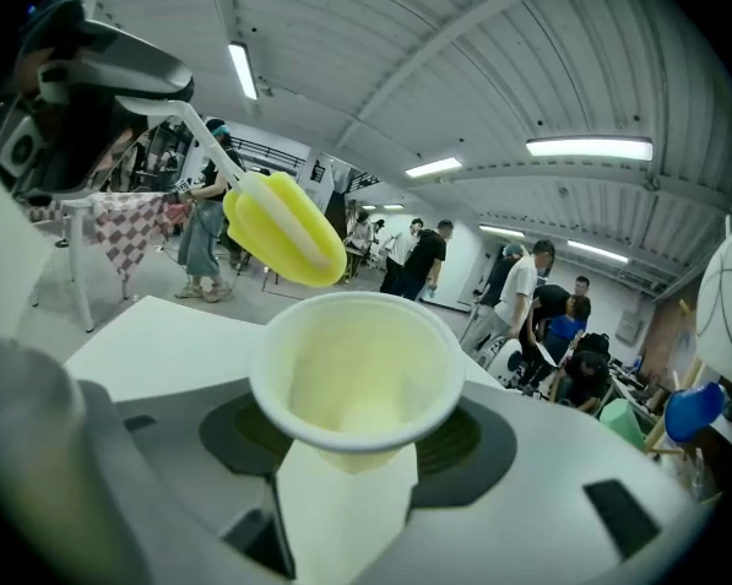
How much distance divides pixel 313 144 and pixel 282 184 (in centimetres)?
471.9

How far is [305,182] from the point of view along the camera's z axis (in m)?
3.64

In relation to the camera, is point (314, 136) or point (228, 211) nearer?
point (228, 211)

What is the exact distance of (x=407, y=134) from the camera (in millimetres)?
2382

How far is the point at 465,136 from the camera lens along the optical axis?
1909 mm

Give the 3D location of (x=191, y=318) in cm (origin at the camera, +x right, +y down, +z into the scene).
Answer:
(-29.9, 4.9, 24.5)

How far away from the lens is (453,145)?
221.7 centimetres

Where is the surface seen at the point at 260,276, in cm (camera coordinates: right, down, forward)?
(-154.3, -22.2, 246.5)

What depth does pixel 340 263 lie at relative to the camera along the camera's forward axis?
0.12 m

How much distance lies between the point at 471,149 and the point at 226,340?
3409 mm

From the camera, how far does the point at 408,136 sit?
2441 millimetres

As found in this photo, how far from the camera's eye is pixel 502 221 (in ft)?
12.74

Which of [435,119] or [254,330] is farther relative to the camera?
[435,119]

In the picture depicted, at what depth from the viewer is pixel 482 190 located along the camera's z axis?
3166 millimetres

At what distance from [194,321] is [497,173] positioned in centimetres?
360.7

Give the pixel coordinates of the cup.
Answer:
(354,373)

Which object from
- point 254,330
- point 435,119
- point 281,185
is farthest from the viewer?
point 435,119

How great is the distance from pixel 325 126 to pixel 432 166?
91.13 inches
